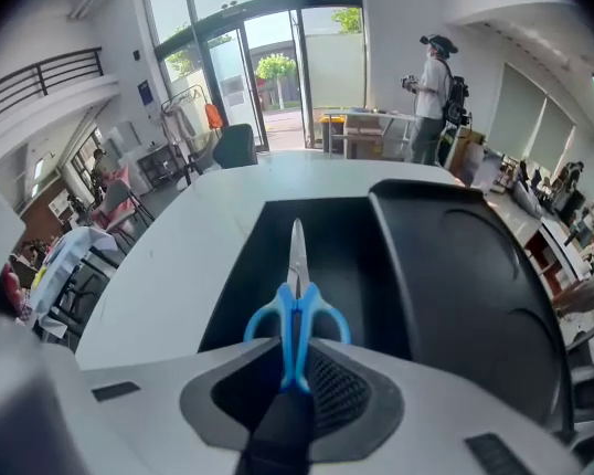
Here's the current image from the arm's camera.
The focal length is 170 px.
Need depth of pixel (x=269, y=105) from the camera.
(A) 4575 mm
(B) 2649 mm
B
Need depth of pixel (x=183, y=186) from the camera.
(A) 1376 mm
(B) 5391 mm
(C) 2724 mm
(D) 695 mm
A
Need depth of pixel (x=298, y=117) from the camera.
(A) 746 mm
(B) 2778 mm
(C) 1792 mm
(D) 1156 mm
B
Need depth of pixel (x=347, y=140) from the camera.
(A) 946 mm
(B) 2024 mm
B
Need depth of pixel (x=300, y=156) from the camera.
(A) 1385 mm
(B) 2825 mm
B
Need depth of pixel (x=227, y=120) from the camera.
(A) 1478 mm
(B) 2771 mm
B
